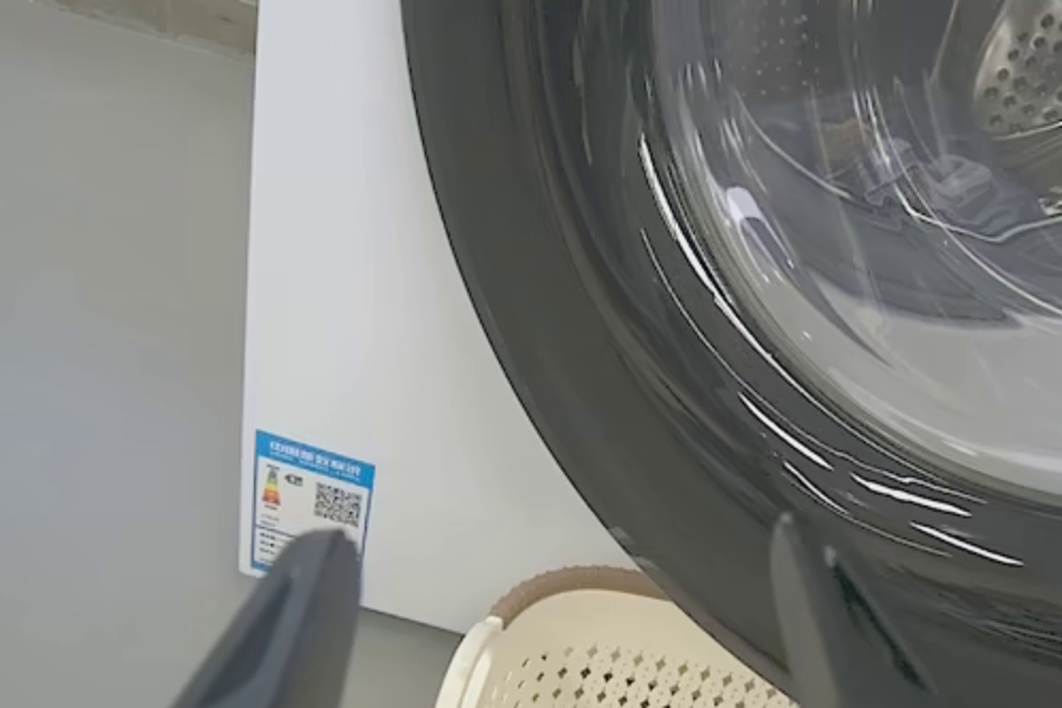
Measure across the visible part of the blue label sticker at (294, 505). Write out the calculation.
Actual span ≈ 6.3 cm
Edge pixels: (253, 500), (367, 514)
Span in pixels = √((367 − 253)² + (514 − 500)²) = 115 px
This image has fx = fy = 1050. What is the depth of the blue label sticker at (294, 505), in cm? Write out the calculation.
Depth = focal length × actual span / span in pixels = 1050 × 6.3 / 115 = 57.5 cm
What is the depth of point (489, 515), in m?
0.539
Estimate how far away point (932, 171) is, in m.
0.436
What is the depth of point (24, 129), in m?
0.935
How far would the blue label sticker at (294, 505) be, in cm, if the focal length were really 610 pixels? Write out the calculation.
Depth = focal length × actual span / span in pixels = 610 × 6.3 / 115 = 33.4 cm
